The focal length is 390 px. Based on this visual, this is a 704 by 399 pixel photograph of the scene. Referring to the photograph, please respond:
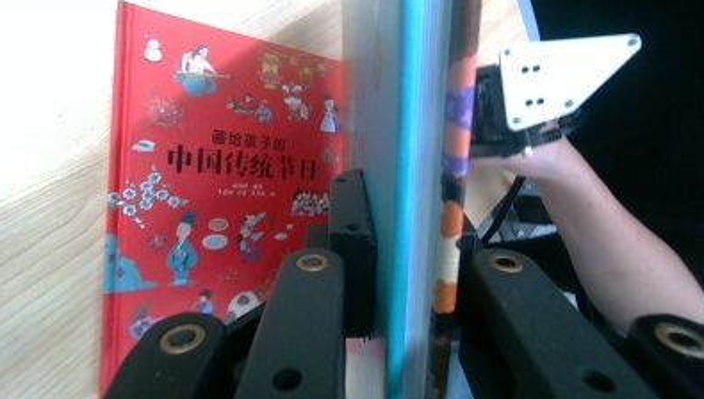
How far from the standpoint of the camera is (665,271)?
374mm

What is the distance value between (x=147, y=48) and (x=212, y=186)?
0.310ft

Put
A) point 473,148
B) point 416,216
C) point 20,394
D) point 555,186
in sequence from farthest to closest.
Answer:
1. point 555,186
2. point 473,148
3. point 20,394
4. point 416,216

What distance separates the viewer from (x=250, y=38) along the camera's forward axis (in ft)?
0.895

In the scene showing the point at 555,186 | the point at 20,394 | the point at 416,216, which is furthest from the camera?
the point at 555,186

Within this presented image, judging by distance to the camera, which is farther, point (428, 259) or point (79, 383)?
point (79, 383)

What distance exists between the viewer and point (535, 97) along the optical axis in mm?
255

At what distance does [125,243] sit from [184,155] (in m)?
0.065

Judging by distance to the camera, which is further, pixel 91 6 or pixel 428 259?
pixel 91 6

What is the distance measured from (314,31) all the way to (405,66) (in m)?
0.281

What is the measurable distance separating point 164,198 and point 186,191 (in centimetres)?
1.4

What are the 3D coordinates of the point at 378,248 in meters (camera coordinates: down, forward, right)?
(0.010, 0.080, 0.006)

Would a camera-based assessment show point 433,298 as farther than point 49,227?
No

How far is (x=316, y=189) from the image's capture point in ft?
1.028

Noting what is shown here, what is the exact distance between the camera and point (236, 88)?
27.0 centimetres

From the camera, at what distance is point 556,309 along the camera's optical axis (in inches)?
2.49

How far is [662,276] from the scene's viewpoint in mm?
373

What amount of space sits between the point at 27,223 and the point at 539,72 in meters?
0.325

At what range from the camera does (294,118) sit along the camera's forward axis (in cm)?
29.7

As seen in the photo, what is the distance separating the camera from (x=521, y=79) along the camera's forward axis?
0.256 m

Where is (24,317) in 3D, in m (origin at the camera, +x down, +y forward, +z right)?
(0.069, 0.220, -0.191)

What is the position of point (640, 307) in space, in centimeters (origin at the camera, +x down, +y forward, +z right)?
(10.6, 38.1, 28.3)

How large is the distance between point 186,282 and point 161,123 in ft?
0.348
